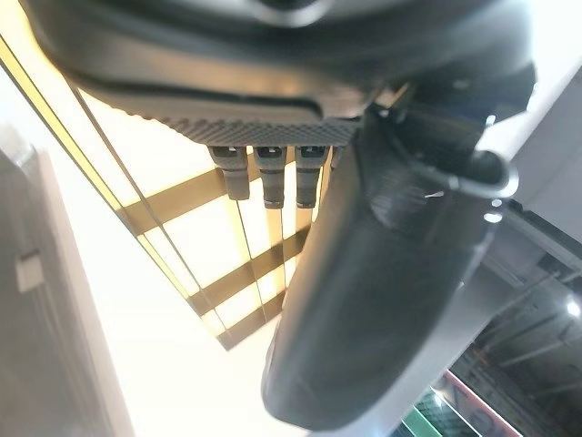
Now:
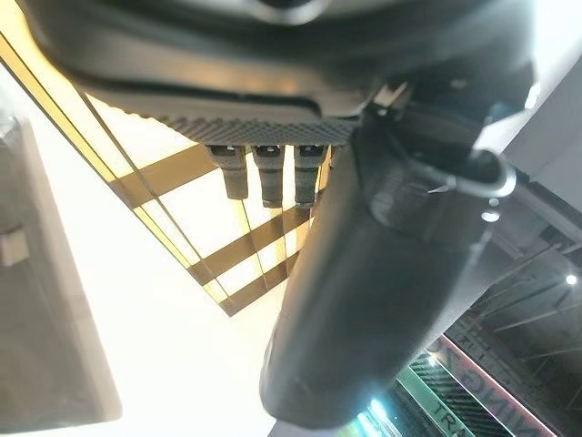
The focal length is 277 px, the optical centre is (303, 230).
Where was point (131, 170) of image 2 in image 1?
[138, 199]
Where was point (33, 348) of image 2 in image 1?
[44, 374]
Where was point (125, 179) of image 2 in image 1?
[131, 208]
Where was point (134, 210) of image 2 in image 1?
[137, 238]
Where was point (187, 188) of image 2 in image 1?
[192, 217]
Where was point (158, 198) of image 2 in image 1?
[162, 225]
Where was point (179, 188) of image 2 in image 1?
[184, 217]
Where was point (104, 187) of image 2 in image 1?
[111, 215]
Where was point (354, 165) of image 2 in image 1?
on the gripper
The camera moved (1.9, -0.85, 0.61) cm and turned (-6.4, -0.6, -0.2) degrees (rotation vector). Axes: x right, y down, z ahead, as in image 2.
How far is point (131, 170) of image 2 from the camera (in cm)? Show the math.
Match in image 1: (138, 199)
Lens distortion: small
Without the rotation = (138, 199) rotated by (6.4, 0.6, 0.2) degrees = (139, 167)
Disparity in x = 139 - 131 = 8 px, too small to triangulate
Estimated depth ≈ 71.7 cm
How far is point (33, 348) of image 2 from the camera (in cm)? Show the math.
Match in image 1: (44, 374)
Lens distortion: small
Without the rotation = (44, 374) rotated by (6.4, 0.6, 0.2) degrees = (61, 335)
Disparity in x = 61 - 33 = 28 px
Pixels from centre = 61 - 303 = -242 px
Depth = (focal length · move right - pixels from centre · move ahead) / disparity = (277 · 1.9 - (-242) · 0.61) / 28 = (526.3 - (-147.62)) / 28 = 673.92 / 28 = 24.1 cm
